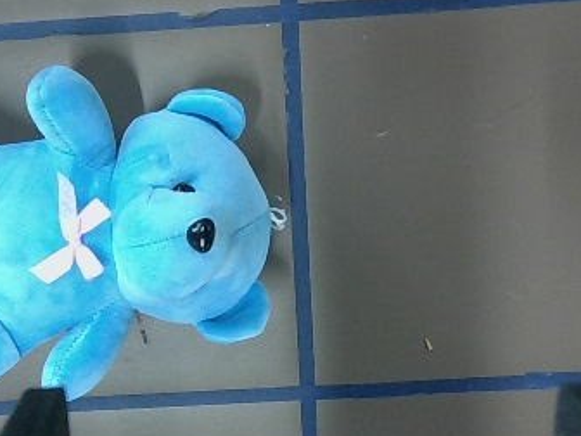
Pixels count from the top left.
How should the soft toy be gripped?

Gently, around its body or head.

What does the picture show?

A blue plush bear with a pale bow lies on a grey-brown surface marked with blue lines, with dark gripper tips at the bottom corners.

What's the depth of the spot at (28, 210) in this frame? A rough figure will do. Don't use digits.

sixteen inches

How do the spot at (350, 403) and the bear seen at (85, 227) compare, which is closer to the camera?

the bear seen at (85, 227)

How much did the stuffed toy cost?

I can't tell its price from a photo.

